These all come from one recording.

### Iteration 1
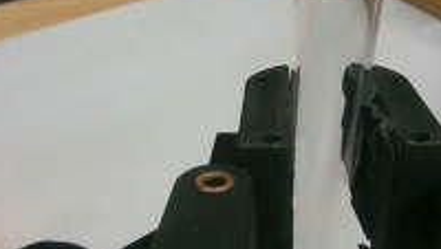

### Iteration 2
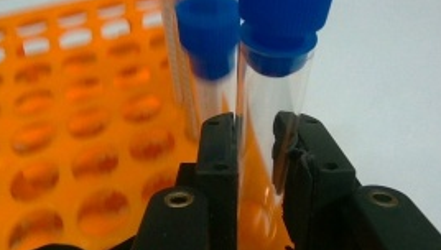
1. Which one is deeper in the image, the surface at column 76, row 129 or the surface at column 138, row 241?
the surface at column 76, row 129
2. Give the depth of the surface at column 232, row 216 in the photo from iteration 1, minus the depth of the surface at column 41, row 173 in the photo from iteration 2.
-0.071 meters
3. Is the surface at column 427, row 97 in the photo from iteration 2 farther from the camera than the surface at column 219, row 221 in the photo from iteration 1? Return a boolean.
true
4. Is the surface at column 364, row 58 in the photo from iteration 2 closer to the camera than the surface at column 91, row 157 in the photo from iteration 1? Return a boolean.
true
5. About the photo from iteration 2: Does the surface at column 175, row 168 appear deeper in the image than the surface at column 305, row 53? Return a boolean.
true
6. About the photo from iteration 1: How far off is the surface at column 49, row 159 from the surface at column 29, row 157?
around 0.012 meters
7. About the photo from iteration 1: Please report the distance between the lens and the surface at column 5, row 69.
around 0.352 meters
